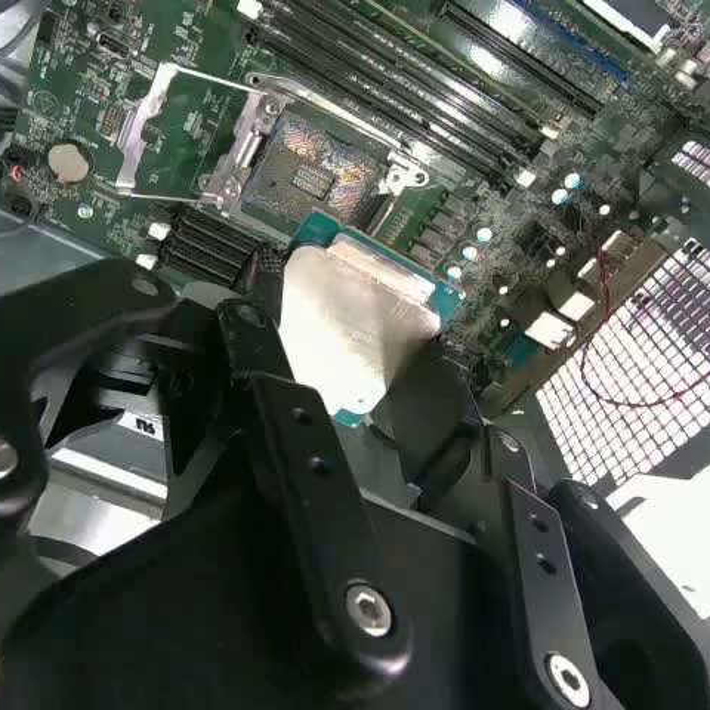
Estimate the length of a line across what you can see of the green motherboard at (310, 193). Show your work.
True size ≈ 32.9 cm
Edges: (6, 193), (638, 193)
Size in the image = 638 - 6 = 632 px
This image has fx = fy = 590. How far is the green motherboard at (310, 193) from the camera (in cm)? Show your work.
Distance from the camera = focal length · true size / size in the image = 590 · 32.9 / 632 = 30.7 cm
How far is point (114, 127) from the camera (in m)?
0.289
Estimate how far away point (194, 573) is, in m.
0.065
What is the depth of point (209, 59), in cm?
27.0
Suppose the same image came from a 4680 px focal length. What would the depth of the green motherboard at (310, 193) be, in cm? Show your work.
Distance from the camera = focal length · true size / size in the image = 4680 · 32.9 / 632 = 243.6 cm
